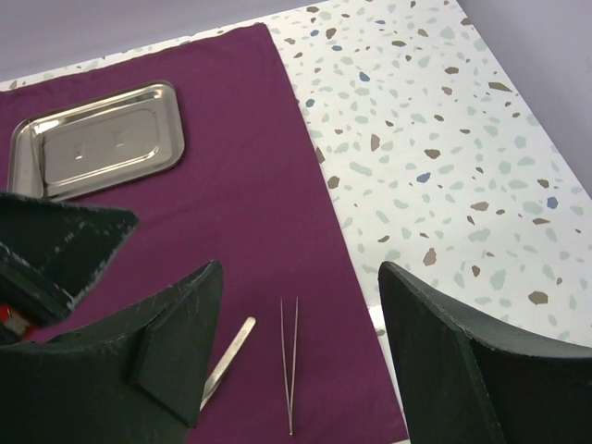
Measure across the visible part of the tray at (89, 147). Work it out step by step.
Real size ≈ 24.6 cm
Edges: (9, 170), (179, 120)
Size in pixels = √((179 - 9)² + (170 - 120)²) = 177 px
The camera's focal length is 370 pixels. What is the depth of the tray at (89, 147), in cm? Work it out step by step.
Distance = focal length · real size / size in pixels = 370 · 24.6 / 177 = 51.4 cm
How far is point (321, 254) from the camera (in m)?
0.41
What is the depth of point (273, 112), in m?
0.50
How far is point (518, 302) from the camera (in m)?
0.37
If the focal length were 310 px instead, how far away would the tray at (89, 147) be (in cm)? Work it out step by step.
Distance = focal length · real size / size in pixels = 310 · 24.6 / 177 = 43.1 cm
